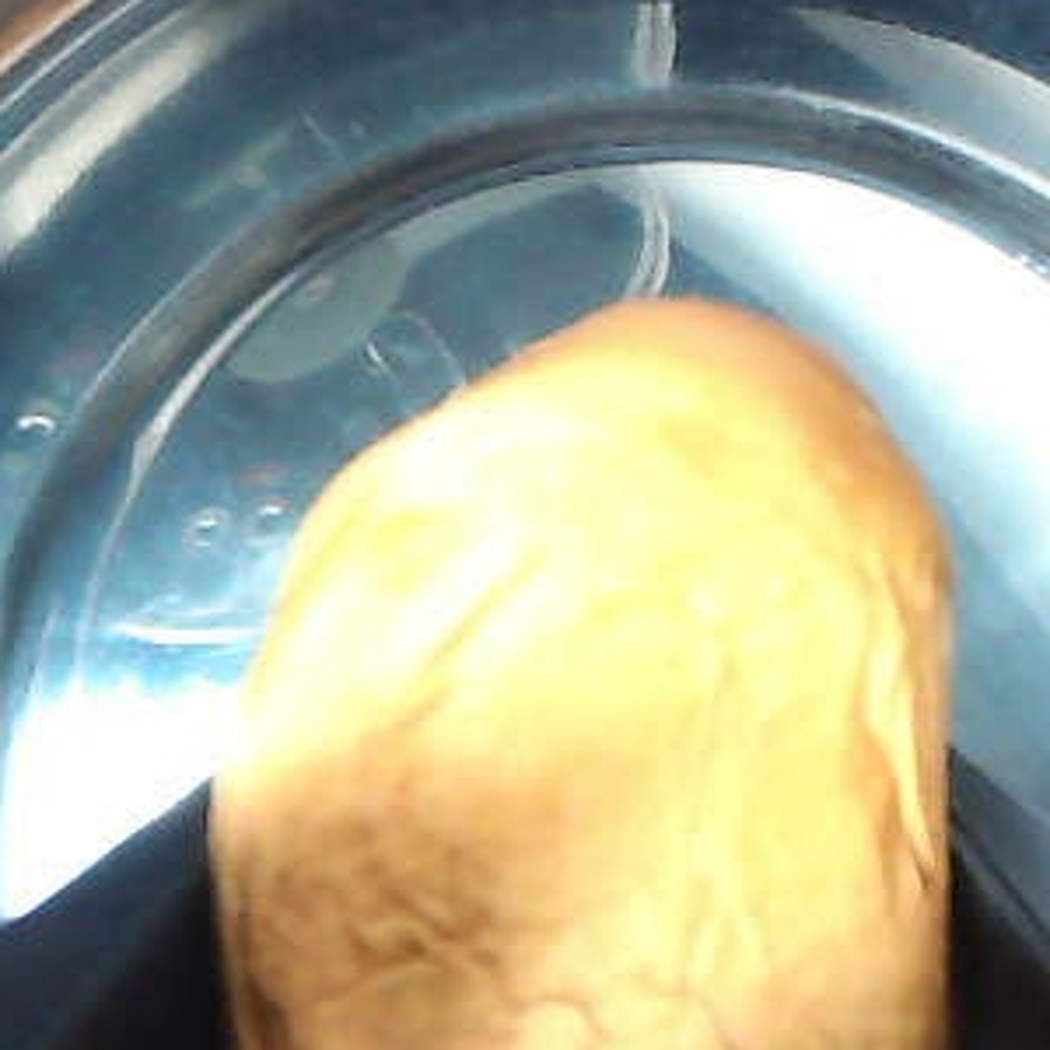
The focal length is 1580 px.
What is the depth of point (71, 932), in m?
0.09
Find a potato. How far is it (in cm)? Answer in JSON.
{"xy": [582, 841], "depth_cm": 8.7}
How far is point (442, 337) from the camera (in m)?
0.17
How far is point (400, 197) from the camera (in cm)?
16.9
